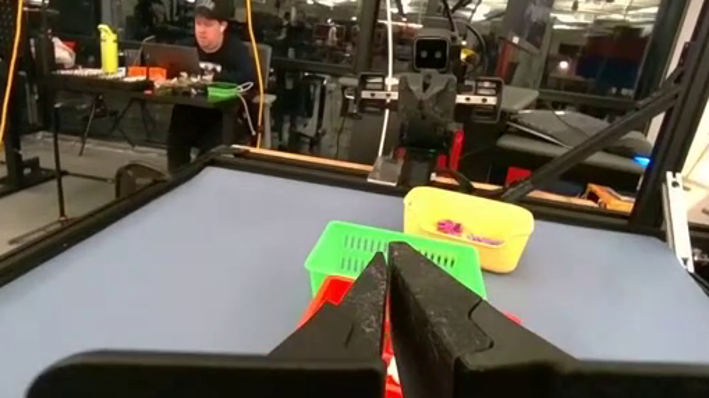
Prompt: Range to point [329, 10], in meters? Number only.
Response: 3.278

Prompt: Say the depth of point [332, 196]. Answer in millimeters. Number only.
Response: 734

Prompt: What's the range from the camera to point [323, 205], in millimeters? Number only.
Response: 697

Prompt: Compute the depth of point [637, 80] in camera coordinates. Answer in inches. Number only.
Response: 132.4

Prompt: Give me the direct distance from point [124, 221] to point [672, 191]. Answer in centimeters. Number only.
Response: 77.3

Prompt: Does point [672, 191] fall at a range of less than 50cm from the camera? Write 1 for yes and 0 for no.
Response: 0

